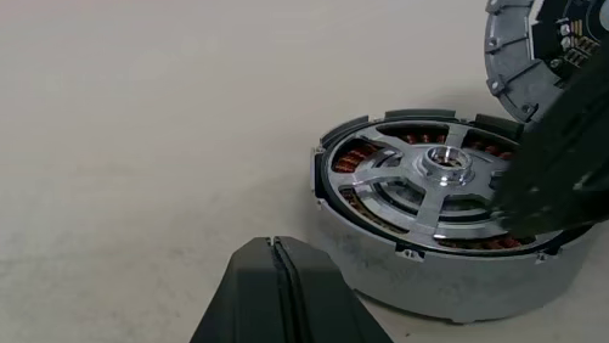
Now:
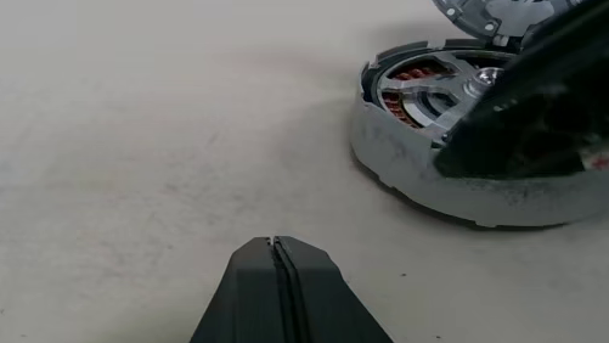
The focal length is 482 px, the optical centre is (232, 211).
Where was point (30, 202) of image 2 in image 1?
[41, 274]
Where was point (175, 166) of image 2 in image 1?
[180, 230]
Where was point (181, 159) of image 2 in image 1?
[185, 223]
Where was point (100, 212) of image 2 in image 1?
[109, 281]
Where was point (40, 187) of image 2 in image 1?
[50, 258]
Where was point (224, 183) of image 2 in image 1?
[228, 245]
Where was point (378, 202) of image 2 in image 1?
hidden
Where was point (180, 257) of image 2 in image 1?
[188, 324]
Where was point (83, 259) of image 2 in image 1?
[94, 331]
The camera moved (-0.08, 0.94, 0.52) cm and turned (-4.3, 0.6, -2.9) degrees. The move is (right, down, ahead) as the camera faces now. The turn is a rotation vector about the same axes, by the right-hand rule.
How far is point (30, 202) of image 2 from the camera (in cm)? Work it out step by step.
In image 1: (41, 274)
Lens distortion: small
Corrected for the turn = (41, 274) rotated by (4.3, -0.6, 2.9) degrees = (34, 228)
Parallax in y = 228 − 202 = 26 px
Pixels from centre = 228 − 211 = 17 px
Depth = (focal length × move down − pixels from centre × move ahead) ÷ parallax = (482 × 0.94 − 17 × 0.52) ÷ 26 = (453.08 − 8.84) ÷ 26 = 444.24 ÷ 26 = 17.1 cm
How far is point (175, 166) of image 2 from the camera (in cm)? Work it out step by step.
In image 1: (180, 230)
Lens distortion: small
Corrected for the turn = (180, 230) rotated by (4.3, -0.6, 2.9) degrees = (175, 191)
Parallax in y = 191 − 166 = 25 px
Pixels from centre = 191 − 211 = -20 px
Depth = (focal length × move down − pixels from centre × move ahead) ÷ parallax = (482 × 0.94 − (-20) × 0.52) ÷ 25 = (453.08 − (-10.4)) ÷ 25 = 463.48 ÷ 25 = 18.5 cm
